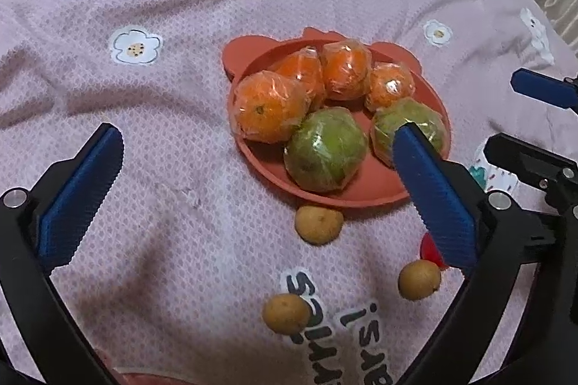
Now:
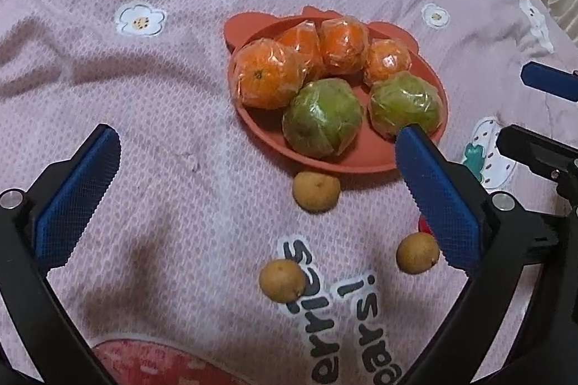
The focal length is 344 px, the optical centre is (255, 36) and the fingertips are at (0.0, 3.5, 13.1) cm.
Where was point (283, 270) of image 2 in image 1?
[288, 305]
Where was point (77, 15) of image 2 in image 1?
[69, 42]
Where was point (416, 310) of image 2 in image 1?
[417, 334]
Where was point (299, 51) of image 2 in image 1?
[301, 81]
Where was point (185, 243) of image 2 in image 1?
[189, 282]
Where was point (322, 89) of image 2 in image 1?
[325, 122]
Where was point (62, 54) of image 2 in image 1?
[55, 85]
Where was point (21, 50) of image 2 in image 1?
[12, 80]
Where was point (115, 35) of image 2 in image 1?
[109, 63]
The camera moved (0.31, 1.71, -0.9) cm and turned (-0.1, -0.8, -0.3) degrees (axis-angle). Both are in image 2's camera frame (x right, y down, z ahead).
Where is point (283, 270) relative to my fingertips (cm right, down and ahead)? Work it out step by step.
In image 1: (288, 305)
Lens distortion: too large to triangulate
Depth ≈ 13.7 cm
Right of the camera ≈ 1.3 cm
Down from the camera ≈ 11.2 cm
Offset = (right, down, depth) − fingertips = (1.3, 11.2, 13.7) − (0.0, 3.5, 13.1) = (1.3, 7.7, 0.6) cm
Between the fingers? no
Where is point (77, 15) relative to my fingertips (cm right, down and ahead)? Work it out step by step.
In image 1: (69, 42)
Lens distortion: too large to triangulate
Depth ≈ 21.2 cm
Right of the camera ≈ -12.2 cm
Down from the camera ≈ -1.4 cm
Offset = (right, down, depth) − fingertips = (-12.2, -1.4, 21.2) − (0.0, 3.5, 13.1) = (-12.2, -4.9, 8.1) cm
Between the fingers? no
